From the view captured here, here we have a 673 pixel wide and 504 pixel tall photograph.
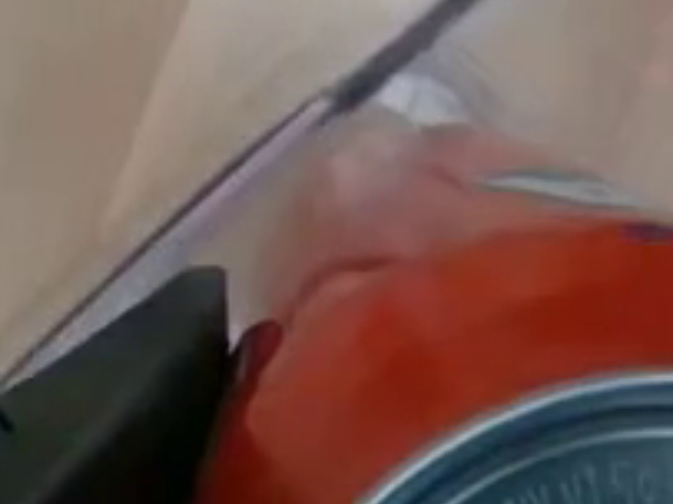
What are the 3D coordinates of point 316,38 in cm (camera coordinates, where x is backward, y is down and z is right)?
(-21.4, -4.2, -0.4)

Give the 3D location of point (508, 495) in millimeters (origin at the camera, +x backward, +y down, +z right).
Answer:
(-71, 16, 11)

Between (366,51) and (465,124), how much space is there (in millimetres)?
26

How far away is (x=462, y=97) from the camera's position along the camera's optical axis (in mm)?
223

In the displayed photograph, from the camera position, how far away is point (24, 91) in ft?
0.665

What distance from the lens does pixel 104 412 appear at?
3.12 inches

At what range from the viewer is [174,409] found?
8.6 cm

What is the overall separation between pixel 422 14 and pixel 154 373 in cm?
14.7

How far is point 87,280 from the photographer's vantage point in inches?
8.31

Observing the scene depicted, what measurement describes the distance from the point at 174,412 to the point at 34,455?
0.015 metres

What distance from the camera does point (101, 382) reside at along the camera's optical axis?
84 mm

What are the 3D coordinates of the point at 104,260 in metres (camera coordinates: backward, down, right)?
(-0.211, 0.001, -0.043)

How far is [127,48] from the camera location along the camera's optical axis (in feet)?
0.675

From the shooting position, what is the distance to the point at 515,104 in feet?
0.740

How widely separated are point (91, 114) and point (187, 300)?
0.112m

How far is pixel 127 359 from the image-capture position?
0.088 metres
